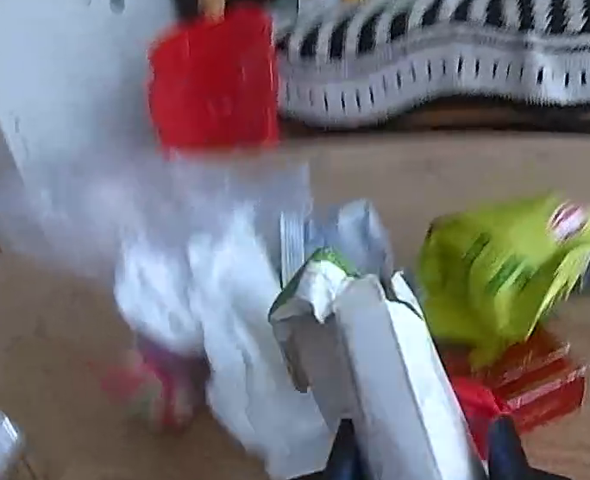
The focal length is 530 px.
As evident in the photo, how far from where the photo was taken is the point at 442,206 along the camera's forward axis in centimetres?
33.6

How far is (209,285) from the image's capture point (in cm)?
21.2

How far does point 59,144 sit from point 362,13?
91.2cm

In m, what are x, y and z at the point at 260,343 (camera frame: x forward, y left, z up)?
(0.201, 0.014, -0.039)

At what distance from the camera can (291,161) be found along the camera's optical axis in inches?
18.91

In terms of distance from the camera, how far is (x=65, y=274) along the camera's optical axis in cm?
44.0

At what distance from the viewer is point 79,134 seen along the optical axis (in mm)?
1468

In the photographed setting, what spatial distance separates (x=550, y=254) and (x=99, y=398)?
0.804 feet

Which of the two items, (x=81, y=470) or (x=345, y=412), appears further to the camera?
(x=81, y=470)

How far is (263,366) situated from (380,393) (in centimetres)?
9.9

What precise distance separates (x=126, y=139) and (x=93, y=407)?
1443 millimetres

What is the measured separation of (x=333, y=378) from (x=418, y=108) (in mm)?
914

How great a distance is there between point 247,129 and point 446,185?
0.748 metres

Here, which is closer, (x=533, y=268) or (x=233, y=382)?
(x=533, y=268)

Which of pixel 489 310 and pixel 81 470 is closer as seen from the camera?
pixel 489 310

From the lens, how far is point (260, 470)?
0.204 meters

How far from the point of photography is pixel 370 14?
1.007 metres

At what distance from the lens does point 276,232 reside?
23.3cm

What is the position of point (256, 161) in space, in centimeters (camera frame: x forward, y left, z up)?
(50.9, 3.8, 7.6)

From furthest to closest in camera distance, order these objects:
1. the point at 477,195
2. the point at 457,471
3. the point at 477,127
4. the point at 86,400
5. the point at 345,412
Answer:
the point at 477,127 → the point at 477,195 → the point at 86,400 → the point at 345,412 → the point at 457,471

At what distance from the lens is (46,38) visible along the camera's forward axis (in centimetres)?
131.9

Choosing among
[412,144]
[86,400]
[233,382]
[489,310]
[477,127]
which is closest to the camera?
[489,310]

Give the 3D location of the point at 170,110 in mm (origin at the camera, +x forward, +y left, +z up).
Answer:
(1142, 286, 286)
